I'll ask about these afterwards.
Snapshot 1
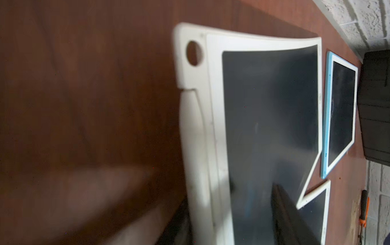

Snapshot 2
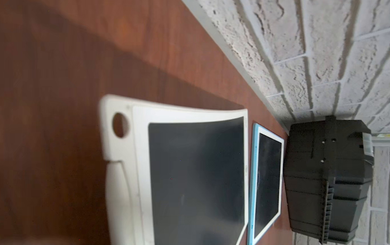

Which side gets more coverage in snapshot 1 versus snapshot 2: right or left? left
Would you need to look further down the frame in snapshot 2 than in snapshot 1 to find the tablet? yes
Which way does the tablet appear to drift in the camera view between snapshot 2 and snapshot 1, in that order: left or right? right
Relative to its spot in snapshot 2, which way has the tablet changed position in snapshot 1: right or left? right
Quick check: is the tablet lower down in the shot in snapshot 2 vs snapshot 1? yes
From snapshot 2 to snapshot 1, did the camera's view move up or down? down
